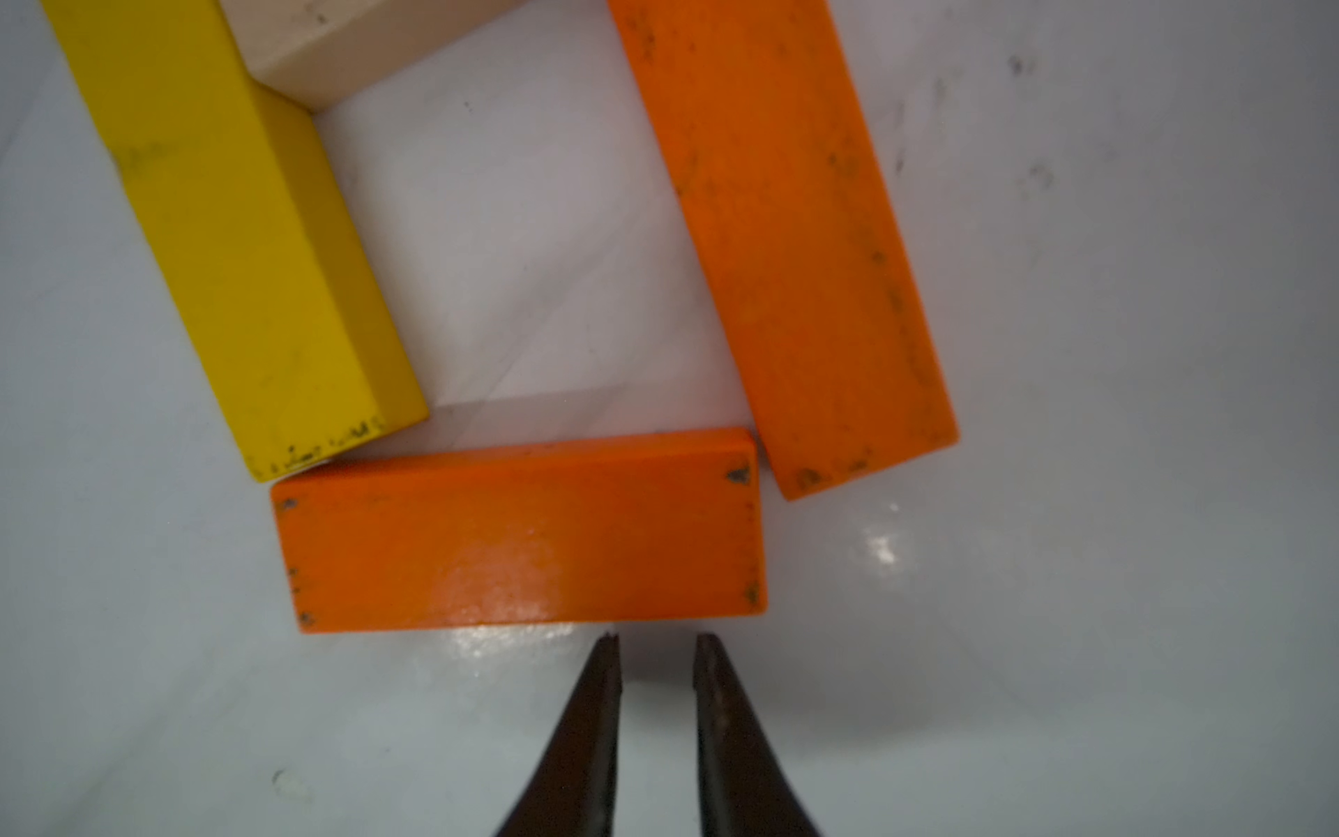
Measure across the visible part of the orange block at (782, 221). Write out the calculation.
Actual size ≈ 2.9 cm
Opposite edges: (698, 251), (883, 186)
Size in pixels = √((883 - 698)² + (251 - 186)²) = 196 px
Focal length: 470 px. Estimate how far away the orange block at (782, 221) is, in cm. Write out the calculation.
Distance from the camera = focal length · actual size / size in pixels = 470 · 2.9 / 196 = 7.0 cm
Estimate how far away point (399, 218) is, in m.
0.090
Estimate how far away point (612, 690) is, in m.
0.088
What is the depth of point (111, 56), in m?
0.078
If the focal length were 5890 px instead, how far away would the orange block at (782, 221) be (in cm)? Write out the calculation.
Distance from the camera = focal length · actual size / size in pixels = 5890 · 2.9 / 196 = 87.1 cm
